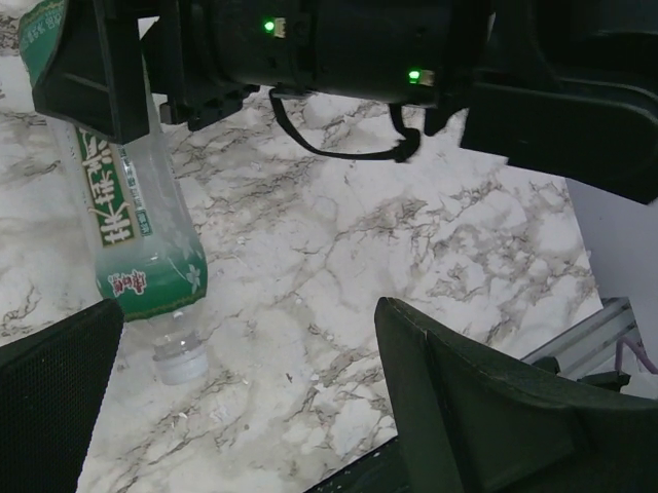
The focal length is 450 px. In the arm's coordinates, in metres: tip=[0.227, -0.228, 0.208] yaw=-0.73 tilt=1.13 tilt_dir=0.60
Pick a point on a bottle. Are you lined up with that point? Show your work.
Bottle: pixel (142, 238)
Going straight down, the gripper lands at: (133, 325)
Offset right in the picture ≈ -0.017 m, ignoring height (the point only appears right of the landing spot because of the viewpoint)
Offset up in the picture ≈ 0.041 m
Picture right, in the arm's axes = (cos(yaw), sin(yaw)) = (cos(-0.73), sin(-0.73)) = (0.745, -0.667)
Picture up, in the arm's axes = (-sin(yaw), cos(yaw)) = (0.667, 0.745)
Move = offset right · picture right + offset up · picture up = -0.017 · (0.745, -0.667) + 0.041 · (0.667, 0.745) = (0.015, 0.042) m
Goal = tip + move = (0.227, -0.228) + (0.015, 0.042) = (0.242, -0.186) m
Length of the move = √(0.015² + 0.042²) = 0.045 m
Lined up (within 0.02 m)? 0.045 ≥ 0.02, so no
